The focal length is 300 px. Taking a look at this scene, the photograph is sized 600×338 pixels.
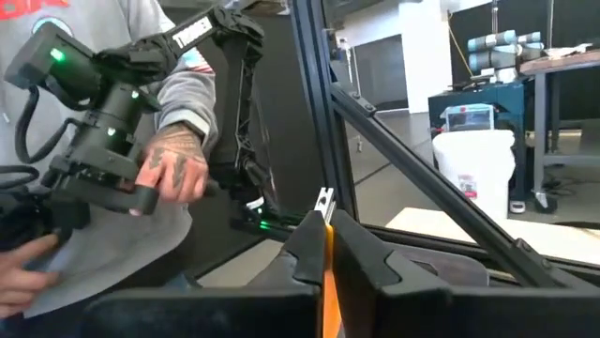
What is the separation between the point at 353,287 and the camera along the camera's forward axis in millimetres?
73

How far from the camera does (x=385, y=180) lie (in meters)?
3.087

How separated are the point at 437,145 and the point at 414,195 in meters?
0.718

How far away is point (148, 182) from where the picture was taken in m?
0.306

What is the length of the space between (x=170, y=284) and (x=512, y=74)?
7.371 feet

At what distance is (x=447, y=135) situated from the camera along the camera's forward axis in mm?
1976

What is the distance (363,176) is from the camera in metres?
3.361

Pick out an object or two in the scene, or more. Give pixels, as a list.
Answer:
- orange stick (327,281)

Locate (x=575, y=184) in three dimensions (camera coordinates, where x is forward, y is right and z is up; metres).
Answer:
(2.197, 2.015, -0.102)

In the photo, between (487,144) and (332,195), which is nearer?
(332,195)

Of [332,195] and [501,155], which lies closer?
[332,195]

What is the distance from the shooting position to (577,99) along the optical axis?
2234 millimetres

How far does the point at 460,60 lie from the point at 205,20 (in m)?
3.596

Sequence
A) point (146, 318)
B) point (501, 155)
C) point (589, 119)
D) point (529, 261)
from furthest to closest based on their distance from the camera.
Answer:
point (589, 119) > point (501, 155) > point (529, 261) > point (146, 318)

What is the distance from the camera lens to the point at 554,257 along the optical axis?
312mm

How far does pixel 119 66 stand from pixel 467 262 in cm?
36.3

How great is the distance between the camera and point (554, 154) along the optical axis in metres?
1.962

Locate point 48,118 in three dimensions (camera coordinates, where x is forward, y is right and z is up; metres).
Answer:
(0.350, -0.294, 0.060)
